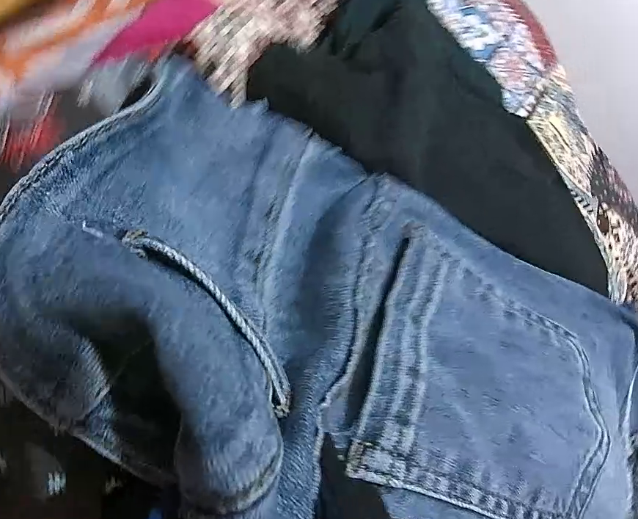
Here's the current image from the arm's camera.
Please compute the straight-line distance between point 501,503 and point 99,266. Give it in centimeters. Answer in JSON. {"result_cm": 14.2}
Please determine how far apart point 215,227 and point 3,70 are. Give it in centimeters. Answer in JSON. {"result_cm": 21.2}
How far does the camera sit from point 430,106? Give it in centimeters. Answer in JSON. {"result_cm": 26.8}
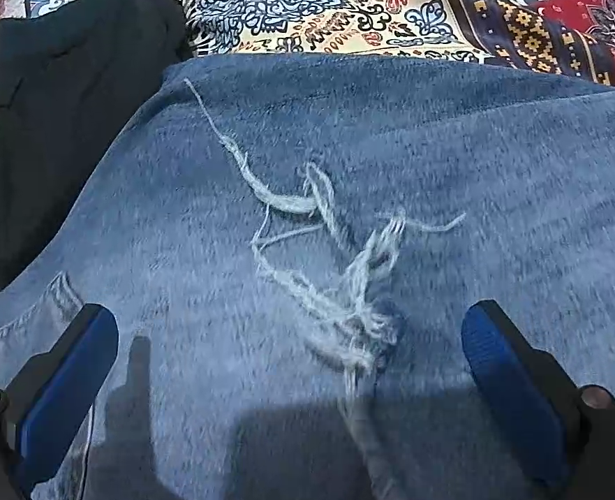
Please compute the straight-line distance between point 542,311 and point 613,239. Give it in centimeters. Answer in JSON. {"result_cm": 4.4}
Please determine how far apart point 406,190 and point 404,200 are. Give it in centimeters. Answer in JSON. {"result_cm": 0.5}
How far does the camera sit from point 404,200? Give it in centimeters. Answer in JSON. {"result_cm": 14.1}
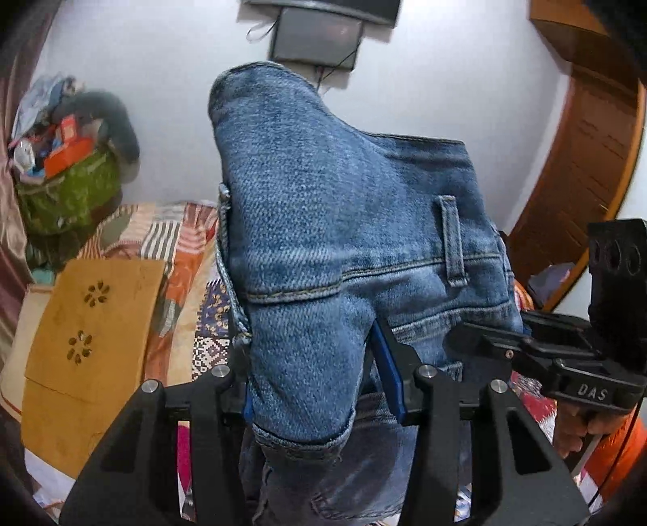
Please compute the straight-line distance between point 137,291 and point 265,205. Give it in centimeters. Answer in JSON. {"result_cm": 51.4}
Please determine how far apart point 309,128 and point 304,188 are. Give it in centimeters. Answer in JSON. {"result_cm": 2.5}
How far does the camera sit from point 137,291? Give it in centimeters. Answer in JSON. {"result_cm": 41.2}
